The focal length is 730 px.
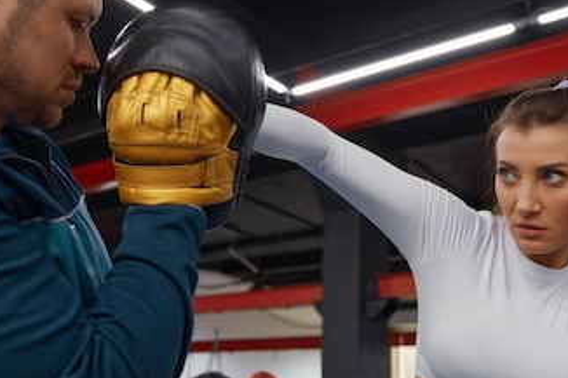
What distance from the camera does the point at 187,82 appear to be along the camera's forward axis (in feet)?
2.60

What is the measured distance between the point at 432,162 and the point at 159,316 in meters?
6.81

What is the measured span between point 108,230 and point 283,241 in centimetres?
287

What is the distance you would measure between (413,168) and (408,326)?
245 inches

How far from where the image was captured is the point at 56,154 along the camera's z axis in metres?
0.99

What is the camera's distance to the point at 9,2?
73 centimetres

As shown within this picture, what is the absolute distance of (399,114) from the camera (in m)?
4.94

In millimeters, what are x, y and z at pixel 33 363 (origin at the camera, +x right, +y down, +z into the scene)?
(-197, 137, 564)

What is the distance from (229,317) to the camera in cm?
1395

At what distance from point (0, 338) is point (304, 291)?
7.42 m

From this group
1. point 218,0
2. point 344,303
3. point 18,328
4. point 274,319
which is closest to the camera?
point 18,328

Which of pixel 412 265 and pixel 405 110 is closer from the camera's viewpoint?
pixel 412 265

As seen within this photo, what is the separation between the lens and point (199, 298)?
28.3 feet

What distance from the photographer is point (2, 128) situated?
873mm

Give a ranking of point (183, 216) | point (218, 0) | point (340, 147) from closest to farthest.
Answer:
point (183, 216) → point (340, 147) → point (218, 0)

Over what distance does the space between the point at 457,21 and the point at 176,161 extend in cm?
424

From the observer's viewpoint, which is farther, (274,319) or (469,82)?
(274,319)

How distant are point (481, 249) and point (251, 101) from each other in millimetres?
819

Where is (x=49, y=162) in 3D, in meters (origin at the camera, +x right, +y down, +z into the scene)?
(-0.29, -0.03, 0.90)

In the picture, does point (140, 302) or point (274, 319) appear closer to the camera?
point (140, 302)

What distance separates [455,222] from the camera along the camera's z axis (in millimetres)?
1505

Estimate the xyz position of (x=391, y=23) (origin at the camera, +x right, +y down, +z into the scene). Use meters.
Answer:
(0.71, -1.10, 4.93)

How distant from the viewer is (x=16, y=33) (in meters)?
0.73
